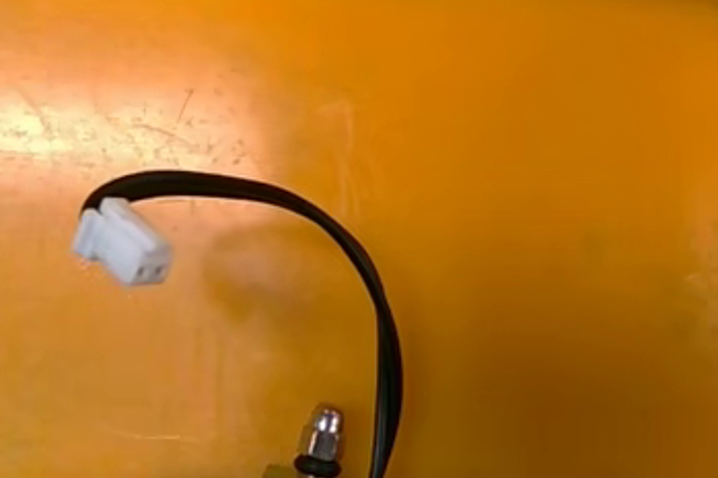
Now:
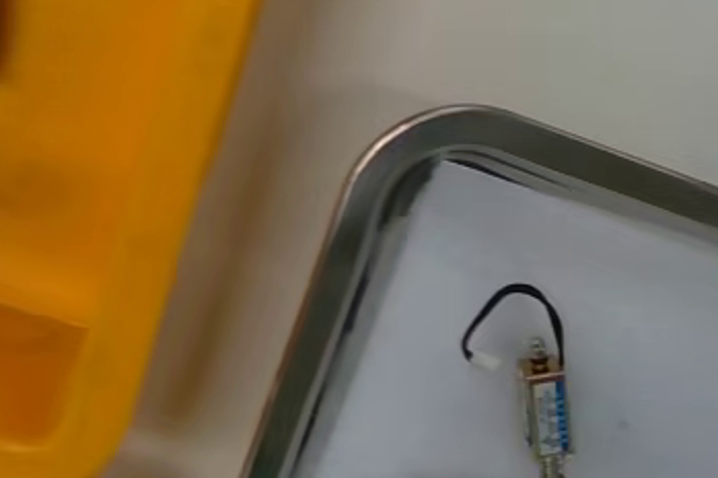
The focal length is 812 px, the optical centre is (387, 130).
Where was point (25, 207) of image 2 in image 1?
out of view
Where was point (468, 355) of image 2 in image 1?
out of view
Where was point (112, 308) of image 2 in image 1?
out of view
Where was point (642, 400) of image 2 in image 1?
out of view
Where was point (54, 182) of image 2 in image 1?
out of view
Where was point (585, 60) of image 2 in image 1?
out of view
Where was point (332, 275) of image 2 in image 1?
out of view
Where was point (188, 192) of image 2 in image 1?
out of view
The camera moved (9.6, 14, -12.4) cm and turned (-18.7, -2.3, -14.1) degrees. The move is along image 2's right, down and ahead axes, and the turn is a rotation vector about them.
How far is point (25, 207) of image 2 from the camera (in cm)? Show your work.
In image 1: out of view, so can't triangulate
Estimated depth ≈ 26.3 cm
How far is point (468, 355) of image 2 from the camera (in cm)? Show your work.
In image 1: out of view, so can't triangulate
Estimated depth ≈ 27.7 cm
